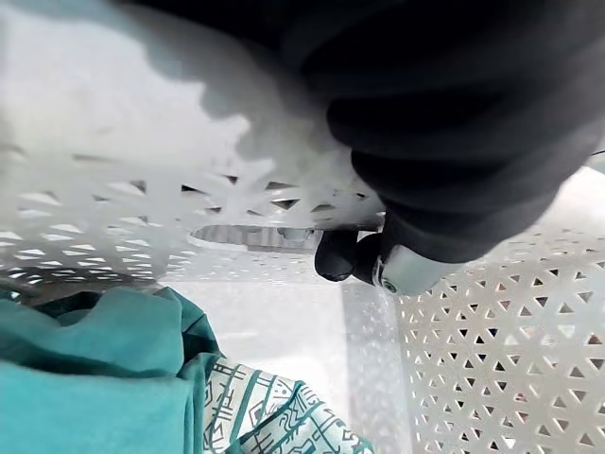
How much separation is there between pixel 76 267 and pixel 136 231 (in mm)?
68

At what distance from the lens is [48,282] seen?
15.2 centimetres

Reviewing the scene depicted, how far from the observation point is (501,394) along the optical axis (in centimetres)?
18.3

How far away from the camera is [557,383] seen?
15.8cm

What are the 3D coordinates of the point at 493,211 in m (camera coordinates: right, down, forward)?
(0.034, -0.005, 0.053)

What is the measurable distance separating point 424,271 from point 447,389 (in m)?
0.189

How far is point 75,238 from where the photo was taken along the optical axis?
9.8 centimetres

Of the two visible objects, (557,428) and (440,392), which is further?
(440,392)

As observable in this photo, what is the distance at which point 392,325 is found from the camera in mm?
276

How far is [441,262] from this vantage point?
0.075 meters

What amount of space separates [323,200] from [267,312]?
17.6cm

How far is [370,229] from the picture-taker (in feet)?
0.372

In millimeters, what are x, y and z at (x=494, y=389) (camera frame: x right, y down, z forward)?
(120, 100, 187)

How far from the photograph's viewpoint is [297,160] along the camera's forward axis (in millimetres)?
61

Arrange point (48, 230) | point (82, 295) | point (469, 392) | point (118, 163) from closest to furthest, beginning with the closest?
1. point (118, 163)
2. point (48, 230)
3. point (82, 295)
4. point (469, 392)

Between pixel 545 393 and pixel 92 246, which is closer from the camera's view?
pixel 92 246

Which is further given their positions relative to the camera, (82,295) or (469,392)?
(469,392)

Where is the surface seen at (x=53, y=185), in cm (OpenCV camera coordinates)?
(-5.6, -1.1, 6.2)

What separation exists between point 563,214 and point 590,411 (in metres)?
0.113

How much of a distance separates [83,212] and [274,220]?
5.2 cm

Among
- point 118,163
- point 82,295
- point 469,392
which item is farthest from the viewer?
point 469,392

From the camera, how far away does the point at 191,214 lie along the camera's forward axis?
8.5cm

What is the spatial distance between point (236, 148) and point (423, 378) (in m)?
0.255
